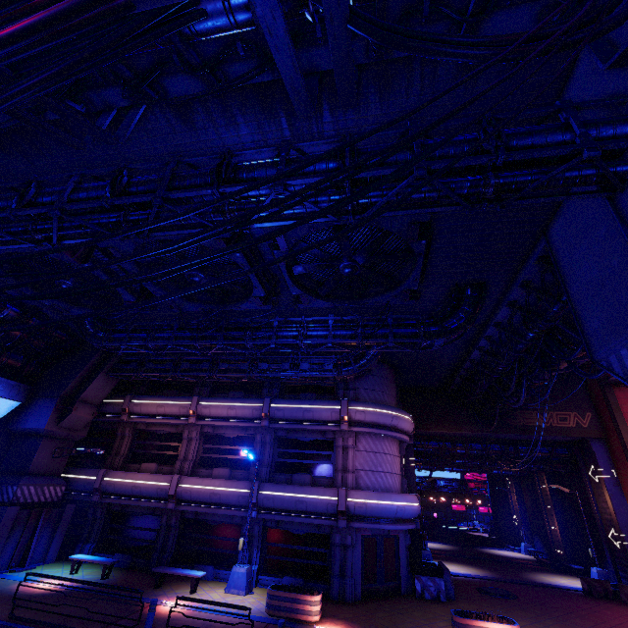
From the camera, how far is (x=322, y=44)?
6.24m

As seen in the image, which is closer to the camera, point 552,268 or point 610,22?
point 610,22

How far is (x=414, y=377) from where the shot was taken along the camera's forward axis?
80.3 ft

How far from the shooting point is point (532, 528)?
34188mm

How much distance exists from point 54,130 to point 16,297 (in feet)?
19.5

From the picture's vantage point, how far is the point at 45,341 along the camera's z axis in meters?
19.1

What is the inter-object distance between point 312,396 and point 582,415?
68.6 feet

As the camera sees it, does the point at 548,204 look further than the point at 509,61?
Yes

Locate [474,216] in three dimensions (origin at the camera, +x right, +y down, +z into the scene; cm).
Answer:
(520, -316, 1017)

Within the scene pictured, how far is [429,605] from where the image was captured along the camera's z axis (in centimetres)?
1529

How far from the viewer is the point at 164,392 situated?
22312 mm

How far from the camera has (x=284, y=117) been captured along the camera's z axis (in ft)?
25.8

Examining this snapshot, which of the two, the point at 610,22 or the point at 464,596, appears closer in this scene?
the point at 610,22

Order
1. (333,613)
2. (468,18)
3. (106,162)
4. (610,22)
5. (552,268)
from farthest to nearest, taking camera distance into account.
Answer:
(333,613), (552,268), (106,162), (468,18), (610,22)

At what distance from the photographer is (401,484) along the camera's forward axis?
19297mm

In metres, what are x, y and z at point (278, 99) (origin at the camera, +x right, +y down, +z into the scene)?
(-0.86, -5.12, 7.50)

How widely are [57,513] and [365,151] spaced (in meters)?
24.3

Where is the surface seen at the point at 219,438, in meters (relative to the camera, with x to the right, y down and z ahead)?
(-6.15, 8.06, 20.39)

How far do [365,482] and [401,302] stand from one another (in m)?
11.0

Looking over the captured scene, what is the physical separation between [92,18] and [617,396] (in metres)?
31.8

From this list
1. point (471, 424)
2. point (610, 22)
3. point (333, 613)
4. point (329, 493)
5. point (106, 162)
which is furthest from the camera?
point (471, 424)

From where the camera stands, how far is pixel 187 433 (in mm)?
20312

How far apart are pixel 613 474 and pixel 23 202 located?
112ft
